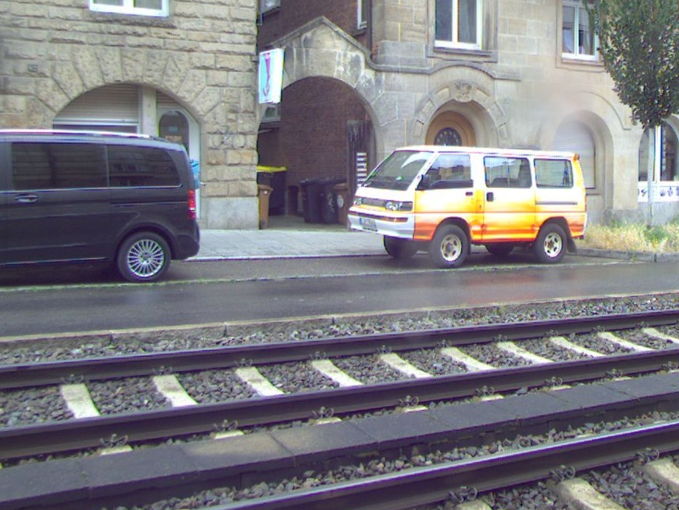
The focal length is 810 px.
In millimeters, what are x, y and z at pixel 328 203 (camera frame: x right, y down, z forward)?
(-224, -1166, 19086)

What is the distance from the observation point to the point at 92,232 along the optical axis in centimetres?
1058

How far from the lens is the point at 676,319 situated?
29.1 ft

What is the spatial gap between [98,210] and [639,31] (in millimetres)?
10935

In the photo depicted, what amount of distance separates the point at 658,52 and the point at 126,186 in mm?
11422

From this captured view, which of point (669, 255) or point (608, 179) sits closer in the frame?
point (669, 255)

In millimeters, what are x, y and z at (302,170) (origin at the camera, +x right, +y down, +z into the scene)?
(-951, -2172, 21600)

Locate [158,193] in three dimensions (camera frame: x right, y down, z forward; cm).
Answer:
(-237, -80, 1084)

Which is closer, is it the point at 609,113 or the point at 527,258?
the point at 527,258

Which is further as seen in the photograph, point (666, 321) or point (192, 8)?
point (192, 8)

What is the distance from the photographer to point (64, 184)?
10.4m

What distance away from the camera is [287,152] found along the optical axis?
2237cm

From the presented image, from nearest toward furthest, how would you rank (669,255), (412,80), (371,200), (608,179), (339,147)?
(371,200)
(669,255)
(412,80)
(339,147)
(608,179)

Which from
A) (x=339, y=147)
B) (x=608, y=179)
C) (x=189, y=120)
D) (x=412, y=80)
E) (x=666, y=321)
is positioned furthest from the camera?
(x=608, y=179)

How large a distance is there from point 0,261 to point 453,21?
12.2 m

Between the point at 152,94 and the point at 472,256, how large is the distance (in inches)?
274

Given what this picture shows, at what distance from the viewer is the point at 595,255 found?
14.7m

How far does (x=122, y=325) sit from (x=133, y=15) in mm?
6799

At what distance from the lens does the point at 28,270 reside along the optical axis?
37.1ft

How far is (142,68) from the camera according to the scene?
1525 centimetres

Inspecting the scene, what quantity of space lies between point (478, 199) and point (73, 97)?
7.76m

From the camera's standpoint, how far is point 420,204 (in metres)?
12.9

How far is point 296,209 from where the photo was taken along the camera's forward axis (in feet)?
71.6
